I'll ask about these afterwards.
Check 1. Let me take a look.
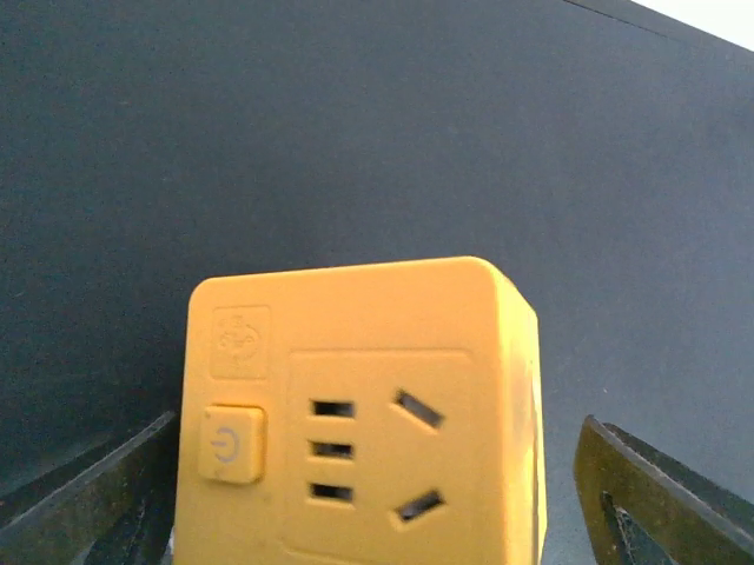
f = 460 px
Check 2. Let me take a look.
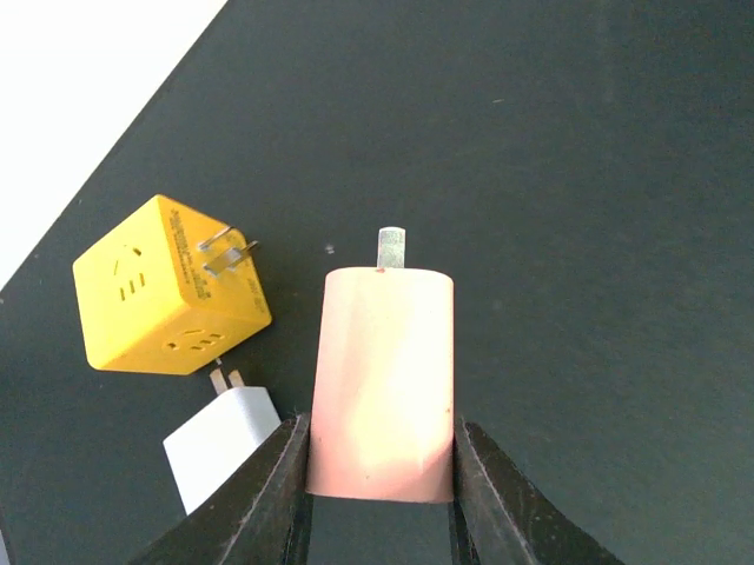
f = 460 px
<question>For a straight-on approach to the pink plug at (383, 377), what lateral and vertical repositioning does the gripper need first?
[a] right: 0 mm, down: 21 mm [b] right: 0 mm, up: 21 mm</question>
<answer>b</answer>
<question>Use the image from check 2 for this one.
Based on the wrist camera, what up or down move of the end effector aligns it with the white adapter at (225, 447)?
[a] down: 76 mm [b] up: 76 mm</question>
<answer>a</answer>
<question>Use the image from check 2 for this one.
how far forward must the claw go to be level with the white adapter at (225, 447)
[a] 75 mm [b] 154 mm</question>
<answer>a</answer>
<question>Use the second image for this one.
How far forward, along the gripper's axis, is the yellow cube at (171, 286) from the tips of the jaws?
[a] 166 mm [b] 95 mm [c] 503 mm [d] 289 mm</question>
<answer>b</answer>
